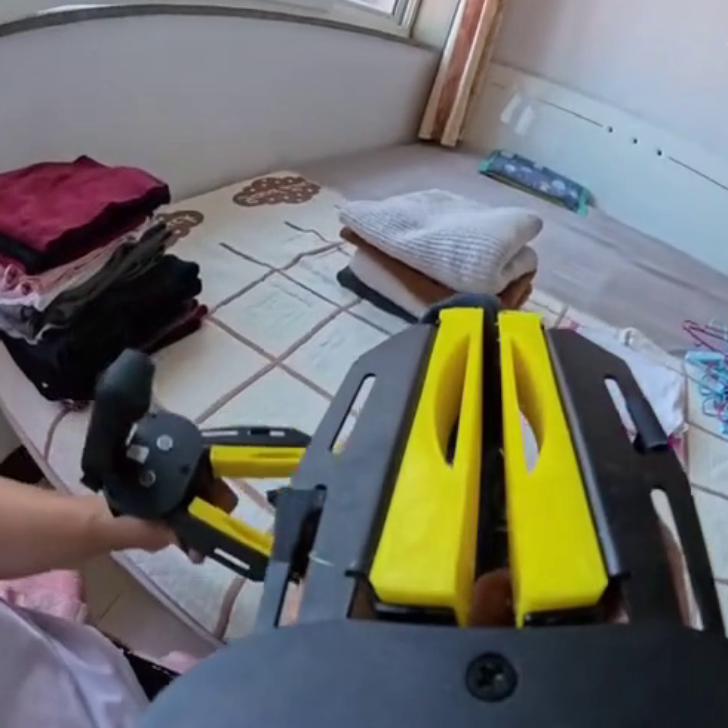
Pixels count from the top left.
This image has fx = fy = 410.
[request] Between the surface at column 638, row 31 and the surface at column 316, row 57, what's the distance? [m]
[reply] 1.537 meters
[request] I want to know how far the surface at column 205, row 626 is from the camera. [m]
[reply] 0.440 meters
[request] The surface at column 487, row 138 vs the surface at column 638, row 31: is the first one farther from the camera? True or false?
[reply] True
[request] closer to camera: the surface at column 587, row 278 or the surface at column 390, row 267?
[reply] The surface at column 390, row 267
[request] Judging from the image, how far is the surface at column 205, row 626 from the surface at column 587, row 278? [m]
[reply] 1.240 meters
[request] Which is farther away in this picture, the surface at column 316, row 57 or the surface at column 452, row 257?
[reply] The surface at column 316, row 57
